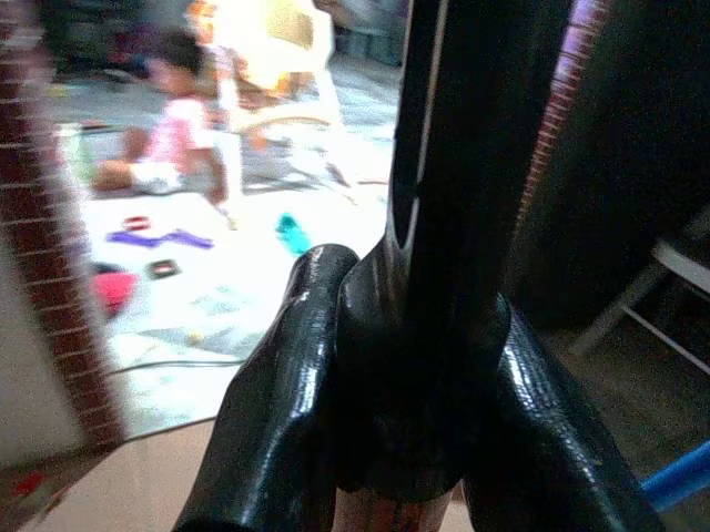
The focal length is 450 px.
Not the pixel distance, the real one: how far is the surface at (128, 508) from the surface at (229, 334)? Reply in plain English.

The Euclidean distance from the surface at (128, 508) to the surface at (229, 334) measures 0.438 meters.

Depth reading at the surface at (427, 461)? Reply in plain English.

The surface at (427, 461) sits 0.063 meters from the camera.

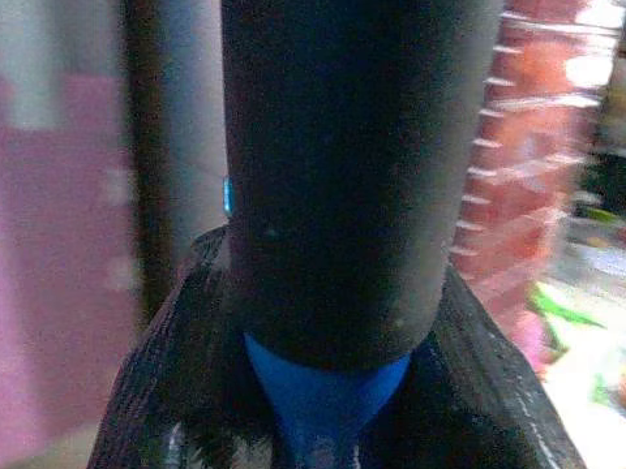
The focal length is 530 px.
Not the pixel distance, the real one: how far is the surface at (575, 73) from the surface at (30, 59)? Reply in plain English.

The Euclidean distance from the surface at (575, 73) to the surface at (30, 59) measures 0.466 meters.

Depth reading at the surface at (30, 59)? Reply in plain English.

The surface at (30, 59) sits 0.456 meters from the camera.

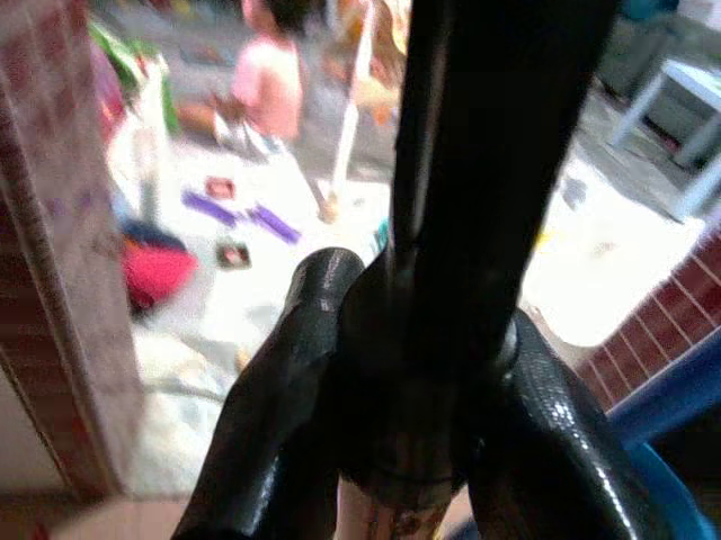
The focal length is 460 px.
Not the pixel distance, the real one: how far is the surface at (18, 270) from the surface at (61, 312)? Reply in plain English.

The Euclidean distance from the surface at (18, 270) to the surface at (61, 312) measures 0.059 meters.

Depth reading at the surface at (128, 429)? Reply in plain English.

The surface at (128, 429) sits 0.692 meters from the camera.

